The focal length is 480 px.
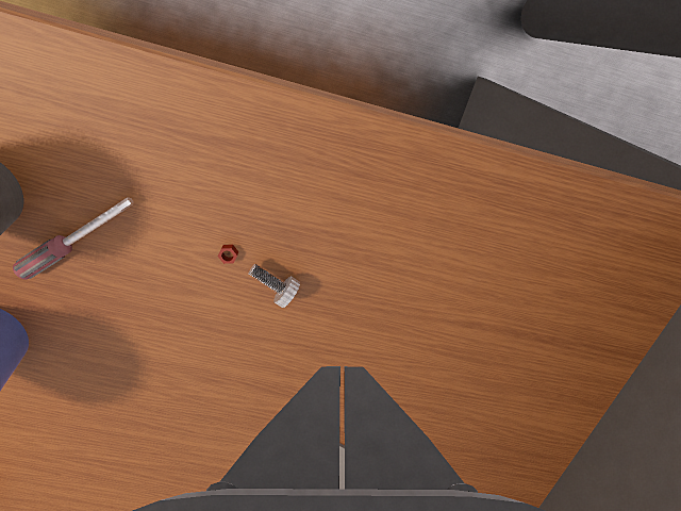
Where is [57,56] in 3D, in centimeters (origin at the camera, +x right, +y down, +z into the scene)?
(-17.7, -12.5, 30.0)

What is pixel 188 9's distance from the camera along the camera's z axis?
3.153 feet

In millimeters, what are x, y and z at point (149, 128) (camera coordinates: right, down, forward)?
(-128, -85, 321)

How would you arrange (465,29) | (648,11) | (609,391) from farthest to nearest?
(465,29) > (648,11) > (609,391)

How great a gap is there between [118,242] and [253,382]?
16.4 cm

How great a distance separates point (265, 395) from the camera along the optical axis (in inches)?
16.89

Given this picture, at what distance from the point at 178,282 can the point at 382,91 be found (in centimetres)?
79.2

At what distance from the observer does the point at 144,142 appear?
0.325 m

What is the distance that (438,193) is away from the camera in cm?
34.3

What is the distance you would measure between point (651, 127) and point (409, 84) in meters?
0.561

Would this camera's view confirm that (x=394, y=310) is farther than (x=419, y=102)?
No

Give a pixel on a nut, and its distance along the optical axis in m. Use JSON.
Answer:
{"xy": [228, 259], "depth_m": 0.362}

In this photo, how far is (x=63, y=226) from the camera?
0.352m

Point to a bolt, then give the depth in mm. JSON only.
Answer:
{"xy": [277, 284], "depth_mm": 359}

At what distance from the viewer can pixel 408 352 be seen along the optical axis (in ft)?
1.341

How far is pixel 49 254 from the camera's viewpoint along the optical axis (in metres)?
0.346

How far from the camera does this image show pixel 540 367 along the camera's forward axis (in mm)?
417

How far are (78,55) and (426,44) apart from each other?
836 mm

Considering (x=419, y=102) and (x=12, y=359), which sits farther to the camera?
(x=419, y=102)

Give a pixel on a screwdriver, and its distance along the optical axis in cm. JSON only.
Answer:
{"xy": [62, 245], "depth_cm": 34.5}
